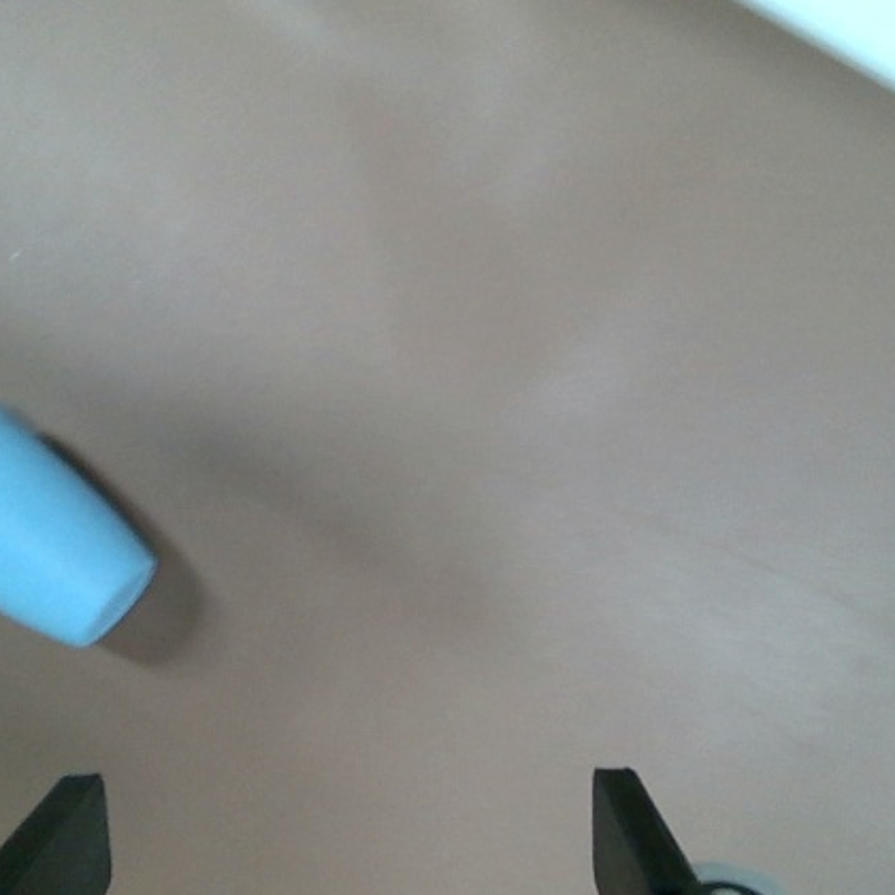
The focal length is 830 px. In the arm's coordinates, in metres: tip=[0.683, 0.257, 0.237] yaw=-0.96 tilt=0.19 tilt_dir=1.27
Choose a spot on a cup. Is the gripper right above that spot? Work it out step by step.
Cup: at (13, 525)
Where the gripper would land: (439, 622)
Offset right in the image: about -0.183 m
Offset up in the image: about 0.050 m
Image right, in the arm's axes = (cos(yaw), sin(yaw)) = (cos(-0.96), sin(-0.96)) = (0.574, -0.819)
Image up, in the arm's axes = (-sin(yaw), cos(yaw)) = (0.819, 0.574)
Move = offset right * image right + offset up * image up = -0.183 * (0.574, -0.819) + 0.050 * (0.819, 0.574) = (-0.064, 0.179) m
New position = tip + move = (0.683, 0.257) + (-0.064, 0.179) = (0.619, 0.436) m
Distance to move = sqrt((-0.064)^2 + 0.179^2) = 0.190 m
Lined up (within 0.02 m)? 0.190 >= 0.02, so no
